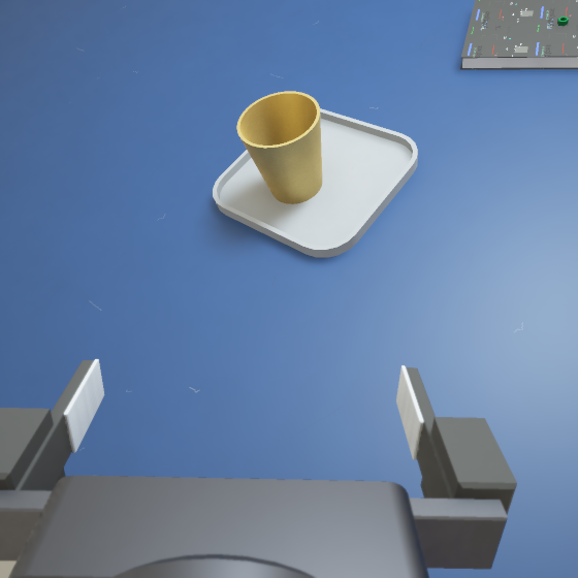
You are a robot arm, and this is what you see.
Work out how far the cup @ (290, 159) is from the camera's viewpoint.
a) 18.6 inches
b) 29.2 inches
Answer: a
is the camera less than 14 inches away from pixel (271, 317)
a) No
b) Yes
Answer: a
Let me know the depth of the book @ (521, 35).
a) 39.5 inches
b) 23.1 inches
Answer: b
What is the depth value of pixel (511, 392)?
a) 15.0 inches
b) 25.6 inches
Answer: a
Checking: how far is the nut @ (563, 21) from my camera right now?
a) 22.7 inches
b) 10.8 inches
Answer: a
